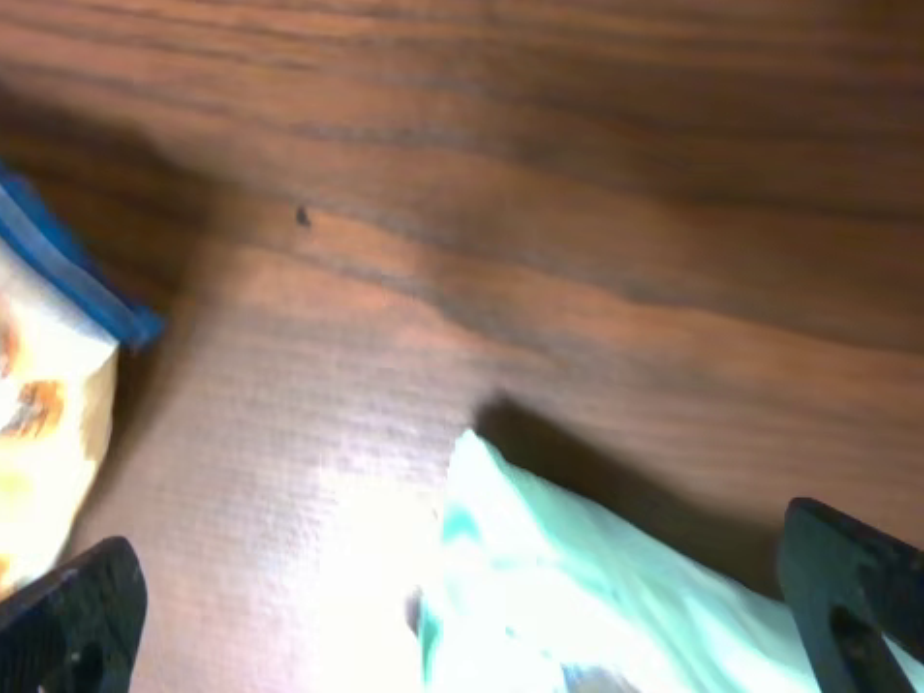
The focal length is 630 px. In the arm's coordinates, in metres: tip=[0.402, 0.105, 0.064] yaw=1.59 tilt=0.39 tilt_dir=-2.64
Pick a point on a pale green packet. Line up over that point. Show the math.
Pale green packet: pixel (570, 606)
Where the gripper would land: (486, 461)
Gap right in the image ≈ 0.021 m
Gap up in the image ≈ -0.032 m
Image right, in the arm's axes = (cos(yaw), sin(yaw)) = (cos(1.59), sin(1.59)) = (-0.019, 1.000)
Image up, in the arm's axes = (-sin(yaw), cos(yaw)) = (-1.000, -0.019)
Move = gap right * image right + gap up * image up = 0.021 * (-0.019, 1.000) + (-0.032) * (-1.000, -0.019) = (0.032, 0.022) m
Target = tip + move = (0.402, 0.105) + (0.032, 0.022) = (0.434, 0.127) m
Distance to move = sqrt(0.032^2 + 0.022^2) = 0.039 m
Lined up before moving (within 0.02 m)? 0.039 >= 0.02, so no
